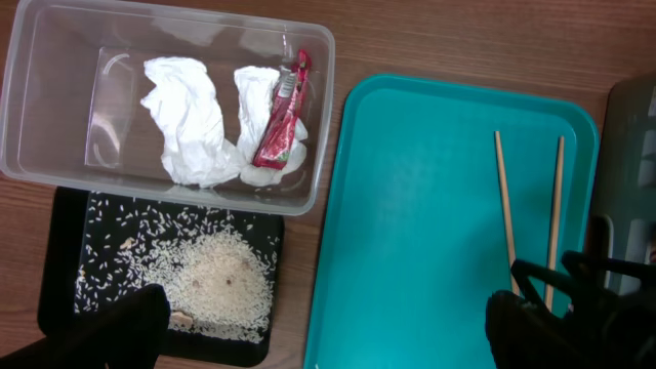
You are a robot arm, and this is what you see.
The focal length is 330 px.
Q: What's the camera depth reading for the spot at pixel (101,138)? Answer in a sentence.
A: Its depth is about 0.412 m.
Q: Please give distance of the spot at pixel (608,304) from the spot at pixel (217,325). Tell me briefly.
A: Roughly 0.380 m.
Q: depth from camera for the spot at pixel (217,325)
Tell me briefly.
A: About 0.403 m.
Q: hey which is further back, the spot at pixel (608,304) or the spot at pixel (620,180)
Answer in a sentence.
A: That would be the spot at pixel (620,180).
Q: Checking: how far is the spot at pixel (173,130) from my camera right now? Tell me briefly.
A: Somewhere near 0.391 m.
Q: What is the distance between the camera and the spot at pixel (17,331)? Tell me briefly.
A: Roughly 0.412 m.
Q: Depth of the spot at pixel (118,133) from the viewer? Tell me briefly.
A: 0.413 m from the camera.
